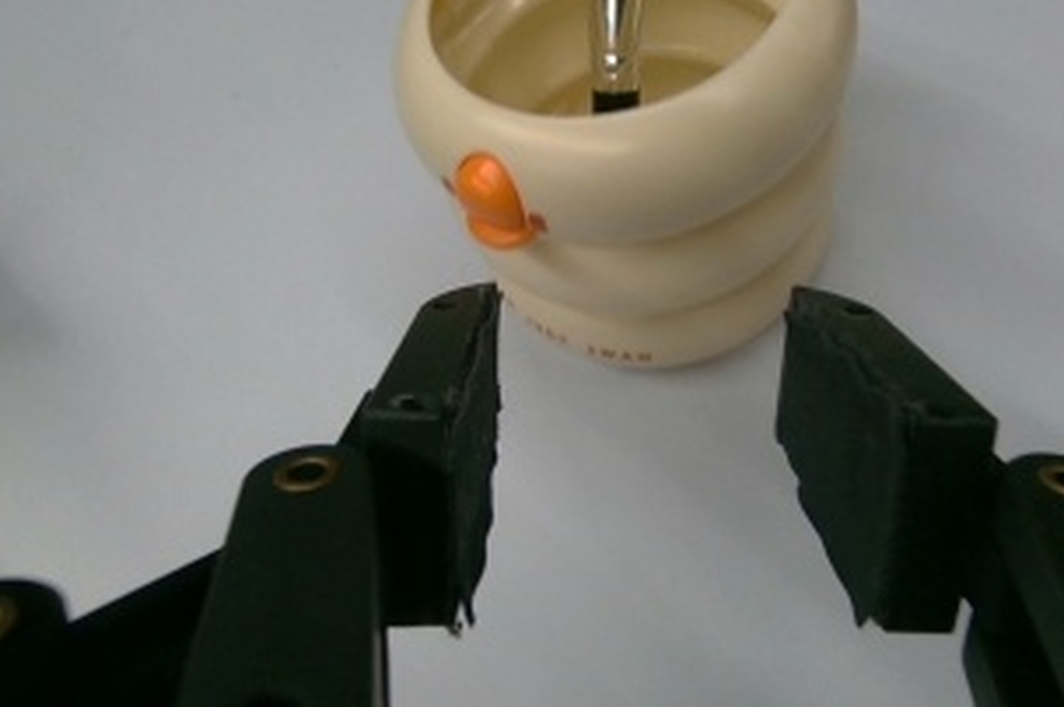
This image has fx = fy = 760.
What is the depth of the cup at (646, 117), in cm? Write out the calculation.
Physical size: about 9.1 cm
Opposite edges: (404, 117), (838, 117)
Size in pixels = 838 - 404 = 434 px
Distance = focal length * physical size / size in pixels = 760 * 9.1 / 434 = 15.9 cm
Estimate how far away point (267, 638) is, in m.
0.052
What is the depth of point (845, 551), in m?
0.081
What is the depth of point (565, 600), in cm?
19.6
